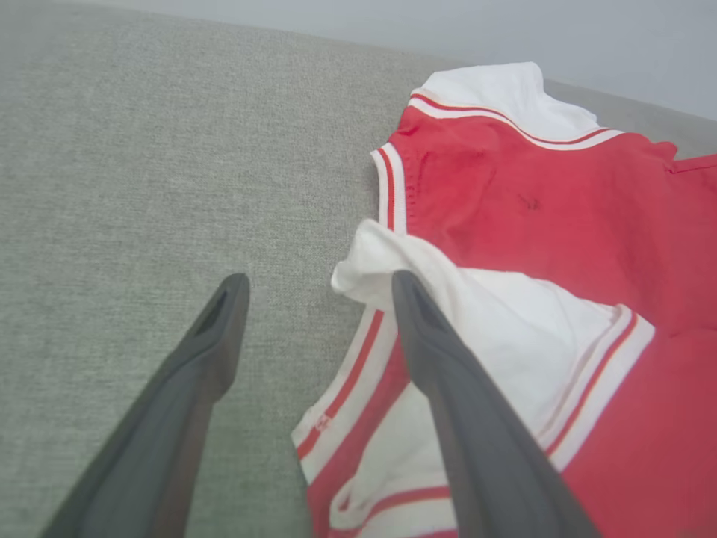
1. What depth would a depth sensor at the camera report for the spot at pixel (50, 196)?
154 millimetres
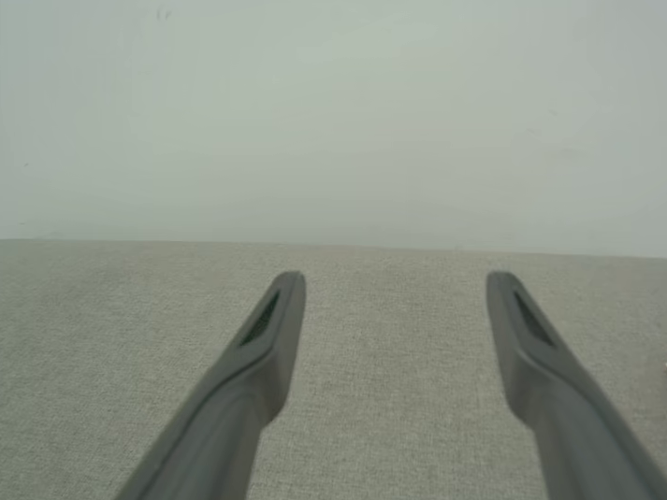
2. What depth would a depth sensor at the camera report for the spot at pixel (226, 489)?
67 millimetres
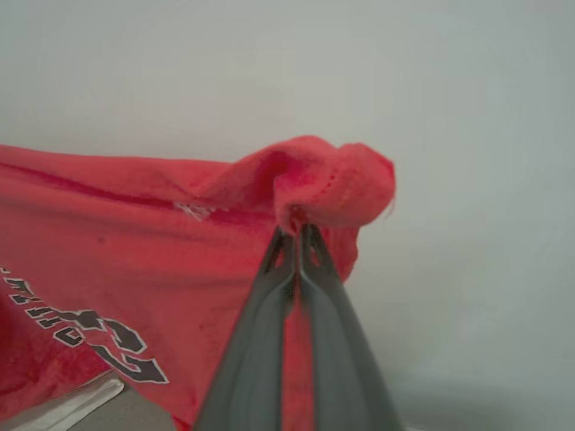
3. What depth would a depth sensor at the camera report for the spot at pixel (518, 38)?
179 millimetres
